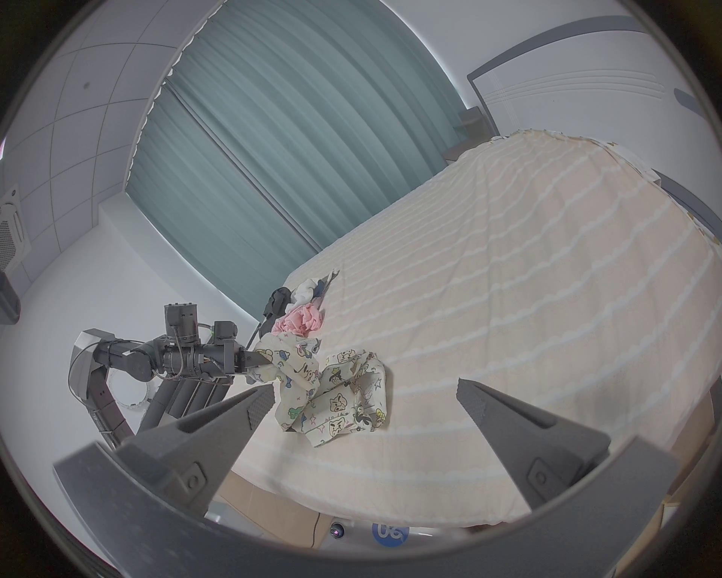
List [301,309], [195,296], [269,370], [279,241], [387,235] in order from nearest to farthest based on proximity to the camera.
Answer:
[269,370], [301,309], [387,235], [279,241], [195,296]

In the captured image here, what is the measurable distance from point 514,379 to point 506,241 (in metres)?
0.328

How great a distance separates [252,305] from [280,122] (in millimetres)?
2222

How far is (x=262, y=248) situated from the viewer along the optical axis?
191.7 centimetres

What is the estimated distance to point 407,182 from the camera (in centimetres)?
143.5

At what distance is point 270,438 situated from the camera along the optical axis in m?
0.460

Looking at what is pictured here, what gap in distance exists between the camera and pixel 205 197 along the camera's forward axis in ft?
5.085

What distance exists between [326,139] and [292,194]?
542mm

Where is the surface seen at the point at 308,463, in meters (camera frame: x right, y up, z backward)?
(-0.117, -0.393, -0.340)

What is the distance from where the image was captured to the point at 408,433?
0.285m

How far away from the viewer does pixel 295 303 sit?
79.0cm

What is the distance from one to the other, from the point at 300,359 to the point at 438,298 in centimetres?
34.2

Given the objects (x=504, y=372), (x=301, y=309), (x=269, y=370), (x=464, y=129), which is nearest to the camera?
(x=504, y=372)

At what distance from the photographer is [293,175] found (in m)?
1.442

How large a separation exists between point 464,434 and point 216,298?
115.98 inches

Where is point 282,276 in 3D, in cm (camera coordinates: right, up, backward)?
(-88.9, 14.6, -213.5)

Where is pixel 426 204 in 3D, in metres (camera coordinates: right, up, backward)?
(0.322, 0.409, -0.874)

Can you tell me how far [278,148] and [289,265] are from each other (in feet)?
3.756

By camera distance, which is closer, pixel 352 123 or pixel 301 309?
pixel 301 309

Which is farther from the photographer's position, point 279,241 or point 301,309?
point 279,241

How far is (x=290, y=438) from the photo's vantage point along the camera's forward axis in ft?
1.392

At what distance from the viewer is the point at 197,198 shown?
60.85 inches

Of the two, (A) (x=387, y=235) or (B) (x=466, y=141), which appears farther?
(B) (x=466, y=141)
